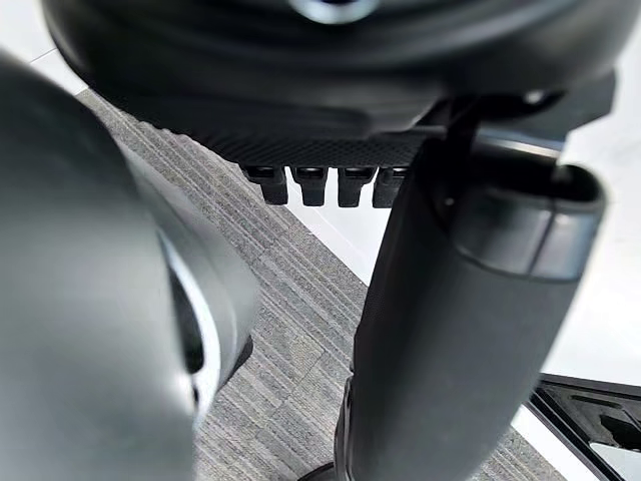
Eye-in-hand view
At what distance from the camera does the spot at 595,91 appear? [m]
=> ~0.05 m
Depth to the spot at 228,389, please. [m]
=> ~0.59 m
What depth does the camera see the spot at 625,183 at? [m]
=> ~0.19 m
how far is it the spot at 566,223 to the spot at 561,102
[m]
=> ~0.02 m
